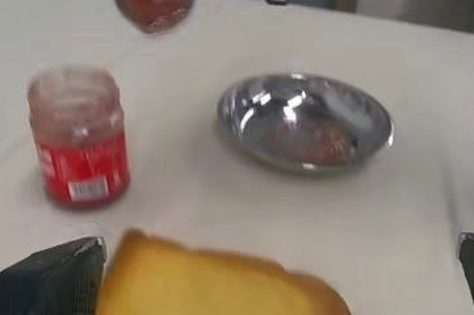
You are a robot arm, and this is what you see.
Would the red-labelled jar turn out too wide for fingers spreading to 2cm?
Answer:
Yes
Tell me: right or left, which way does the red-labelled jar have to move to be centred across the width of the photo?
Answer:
Right
